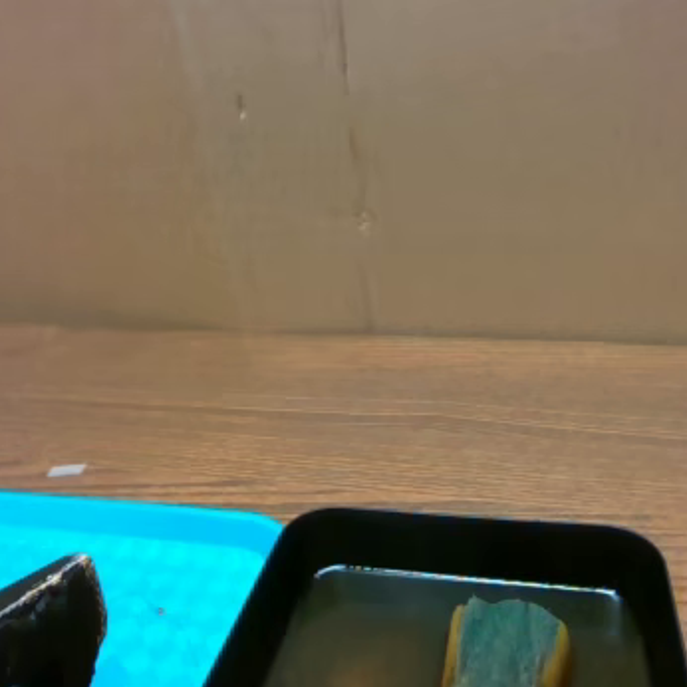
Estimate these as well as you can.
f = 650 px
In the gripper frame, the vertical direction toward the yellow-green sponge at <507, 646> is down.
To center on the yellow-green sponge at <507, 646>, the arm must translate right.
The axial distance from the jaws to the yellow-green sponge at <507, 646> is 4.7 in.
